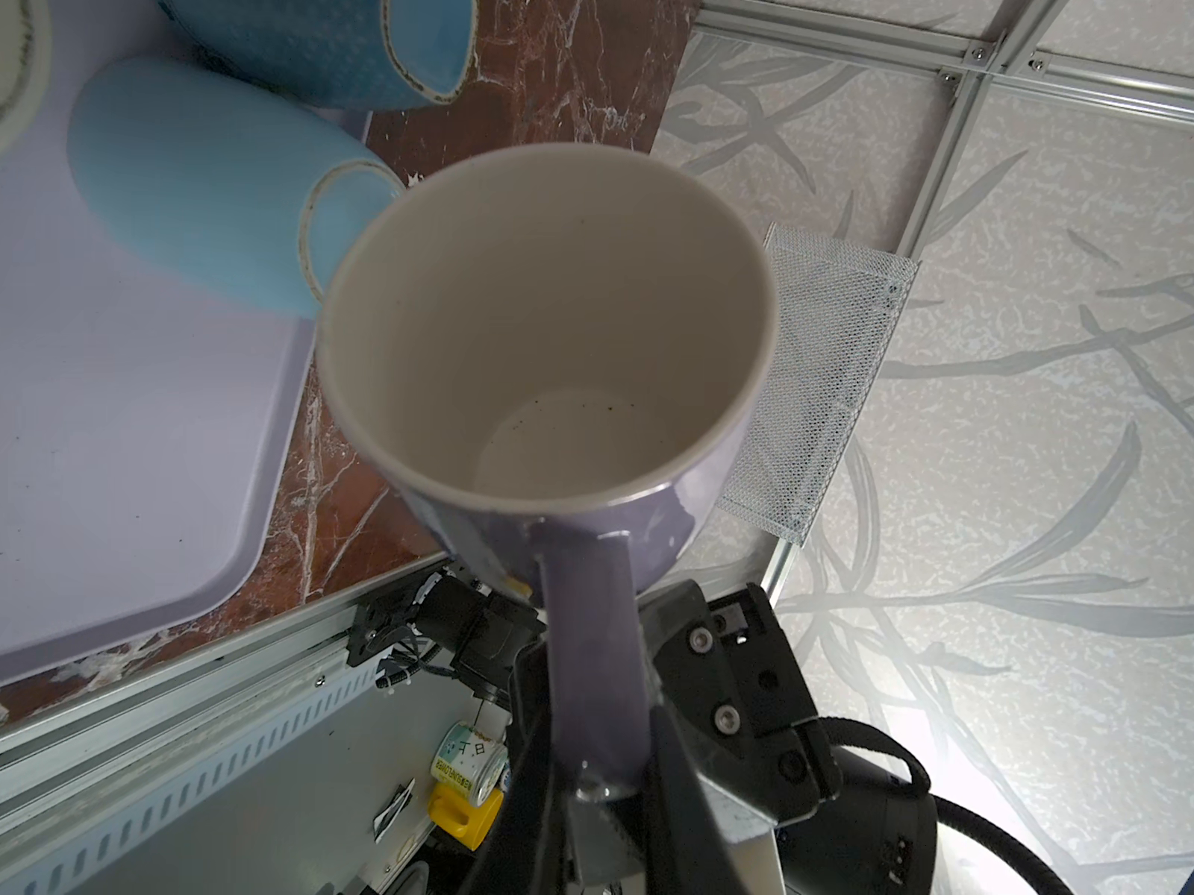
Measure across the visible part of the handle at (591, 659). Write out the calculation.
Physical span ~ 1.4 cm
Edge pixels: (549, 663), (642, 655)
Apparent span = sqrt((642 - 549)**2 + (663 - 655)**2) = 93 px
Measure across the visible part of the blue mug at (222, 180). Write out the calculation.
Physical span ~ 7.2 cm
Edge pixels: (179, 271), (265, 92)
Apparent span = sqrt((265 - 179)**2 + (271 - 92)**2) = 199 px
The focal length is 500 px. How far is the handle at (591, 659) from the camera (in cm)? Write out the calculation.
Distance from the camera = focal length * physical span / apparent span = 500 * 1.4 / 93 = 7.5 cm
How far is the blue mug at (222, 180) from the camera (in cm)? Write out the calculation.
Distance from the camera = focal length * physical span / apparent span = 500 * 7.2 / 199 = 18.1 cm
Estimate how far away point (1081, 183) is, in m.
0.62
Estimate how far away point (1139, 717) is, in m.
0.63
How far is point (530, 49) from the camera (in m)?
0.40
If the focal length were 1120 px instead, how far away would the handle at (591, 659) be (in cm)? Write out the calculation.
Distance from the camera = focal length * physical span / apparent span = 1120 * 1.4 / 93 = 16.9 cm
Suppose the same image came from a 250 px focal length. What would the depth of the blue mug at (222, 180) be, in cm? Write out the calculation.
Distance from the camera = focal length * physical span / apparent span = 250 * 7.2 / 199 = 9.0 cm
